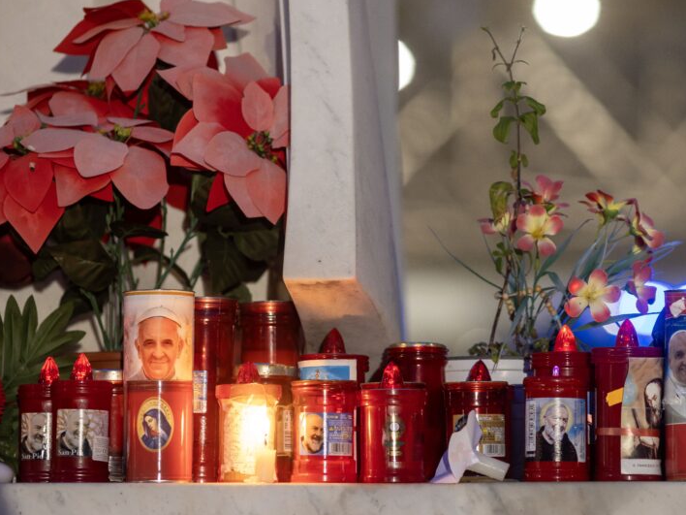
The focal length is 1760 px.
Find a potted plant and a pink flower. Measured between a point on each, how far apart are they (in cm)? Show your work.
Potted plant: at (539, 245), depth ≈ 172.6 cm
Pink flower: at (149, 36), depth ≈ 178.6 cm
Difference across the image ≈ 44.8 cm
Depth difference = 178.6 - 172.6 = 6.0 cm
Distance = sqrt(difference across the image^2 + depth difference^2) = sqrt(44.8^2 + 6.0^2) = 45.2 cm
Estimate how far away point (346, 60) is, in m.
1.706
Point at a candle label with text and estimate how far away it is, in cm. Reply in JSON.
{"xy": [641, 417], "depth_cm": 158.3}
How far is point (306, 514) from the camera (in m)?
1.532
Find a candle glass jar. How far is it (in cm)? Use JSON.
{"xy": [209, 374], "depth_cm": 165.8}
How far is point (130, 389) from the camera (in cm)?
161.0
